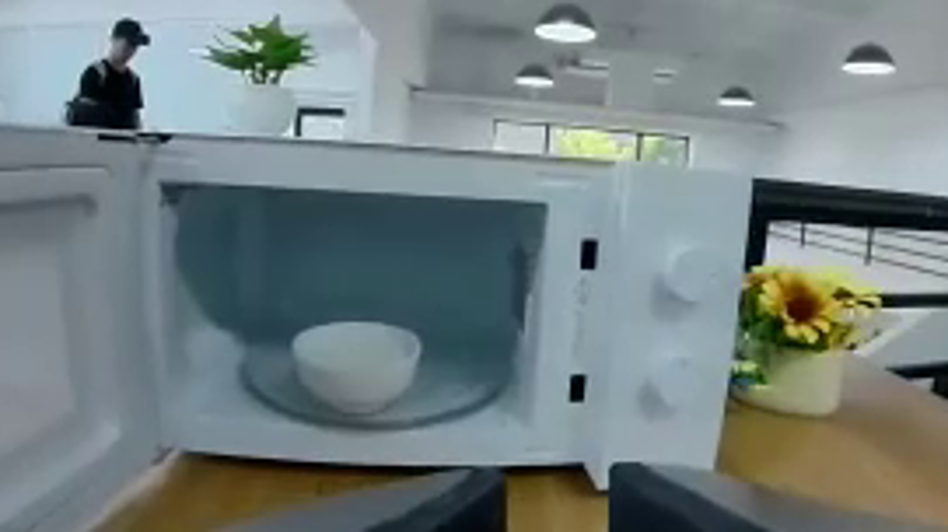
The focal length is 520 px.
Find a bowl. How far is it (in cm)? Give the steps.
Pixel: (355, 369)
Edges: (299, 369), (414, 369)
Size in pixels = 414 - 299 = 115 px
True size ≈ 8.8 cm
Distance = focal length × true size / size in pixels = 520 × 8.8 / 115 = 39.8 cm
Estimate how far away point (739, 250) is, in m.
0.367
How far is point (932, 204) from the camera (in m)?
1.024
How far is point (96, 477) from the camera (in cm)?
25.7
